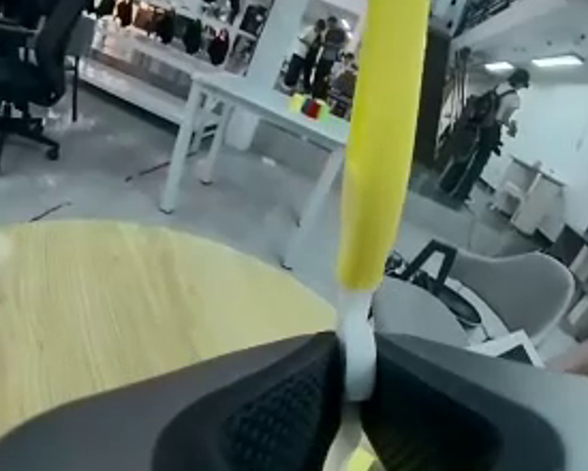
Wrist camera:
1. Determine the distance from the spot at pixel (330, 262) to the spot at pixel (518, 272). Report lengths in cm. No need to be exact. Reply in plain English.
It comes to 117 cm.
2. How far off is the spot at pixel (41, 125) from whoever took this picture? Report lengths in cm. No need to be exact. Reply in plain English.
Roughly 178 cm.
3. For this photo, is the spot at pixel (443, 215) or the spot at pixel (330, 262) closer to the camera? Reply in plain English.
The spot at pixel (330, 262) is nearer.
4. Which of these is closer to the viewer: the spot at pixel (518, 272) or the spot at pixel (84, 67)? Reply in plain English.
Looks like the spot at pixel (518, 272).
